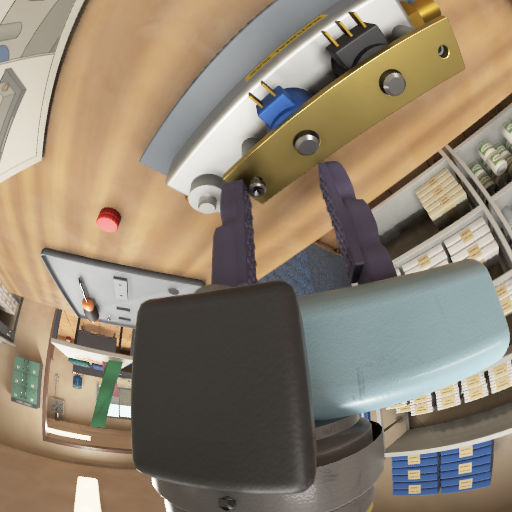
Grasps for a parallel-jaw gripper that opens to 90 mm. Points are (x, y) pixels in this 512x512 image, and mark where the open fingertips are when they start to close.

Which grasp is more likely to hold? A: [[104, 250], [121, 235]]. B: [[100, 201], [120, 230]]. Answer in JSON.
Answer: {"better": "B", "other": "misses"}

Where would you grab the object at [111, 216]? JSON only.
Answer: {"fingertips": [[90, 209], [128, 224]]}

